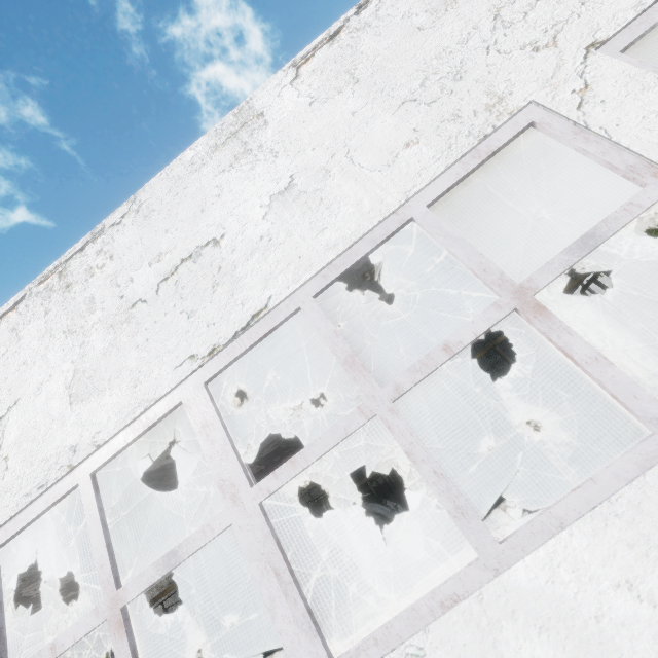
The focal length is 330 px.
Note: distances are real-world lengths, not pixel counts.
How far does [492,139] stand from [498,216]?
6.51 meters

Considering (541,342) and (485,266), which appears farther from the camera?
(541,342)

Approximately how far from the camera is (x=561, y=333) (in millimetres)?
2264

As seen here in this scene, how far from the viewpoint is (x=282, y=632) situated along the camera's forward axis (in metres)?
2.22

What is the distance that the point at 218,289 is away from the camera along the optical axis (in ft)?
11.0

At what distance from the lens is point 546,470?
7.53m

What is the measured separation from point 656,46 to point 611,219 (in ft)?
22.4

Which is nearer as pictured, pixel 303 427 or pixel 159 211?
pixel 159 211

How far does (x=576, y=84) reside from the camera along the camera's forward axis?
2799 mm

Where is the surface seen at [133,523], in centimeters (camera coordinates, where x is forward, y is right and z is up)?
(1063, -633, -630)

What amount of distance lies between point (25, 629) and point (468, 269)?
20418 millimetres

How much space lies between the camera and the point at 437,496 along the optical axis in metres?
2.19

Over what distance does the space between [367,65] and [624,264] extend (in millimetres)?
25870

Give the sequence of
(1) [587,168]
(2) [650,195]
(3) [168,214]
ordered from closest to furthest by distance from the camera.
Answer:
(2) [650,195] < (3) [168,214] < (1) [587,168]

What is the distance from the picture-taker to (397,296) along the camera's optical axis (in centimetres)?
884

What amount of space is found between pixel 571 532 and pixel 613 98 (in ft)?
10.7

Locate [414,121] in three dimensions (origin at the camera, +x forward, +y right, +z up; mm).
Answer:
(3229, 842, 2033)

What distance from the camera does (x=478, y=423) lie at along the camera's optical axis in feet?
60.2

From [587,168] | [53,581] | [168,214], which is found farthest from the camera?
[53,581]

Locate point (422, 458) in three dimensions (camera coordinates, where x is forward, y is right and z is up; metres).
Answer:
(2.29, 0.65, -0.90)

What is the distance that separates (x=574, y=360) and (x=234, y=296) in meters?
2.82

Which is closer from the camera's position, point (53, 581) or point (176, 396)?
point (176, 396)

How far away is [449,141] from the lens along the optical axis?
3.02 meters
